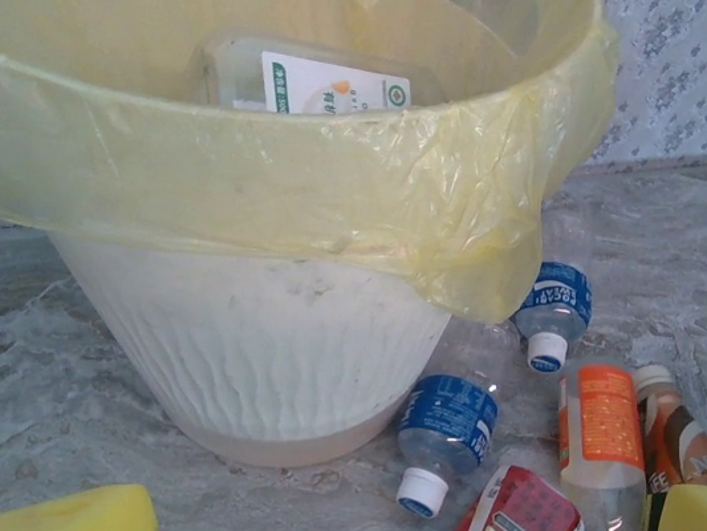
**If the items were numbered upward starting from the bottom of the picture, which of the white cap at <423, 490> or the orange label at <606, 388> gets the smaller number?**
The white cap.

**The orange label at <606, 388> lands on which side, right or left, if the image is flipped side-to-side?**
Left.

**If this photo were printed on thin paper and held up to a light, would the white cap at <423, 490> look to the left or right of the orange label at <606, 388> when seen from the back?**
Right.

**If this photo were flipped upside down, would the white cap at <423, 490> appear below the orange label at <606, 388>?**
No.

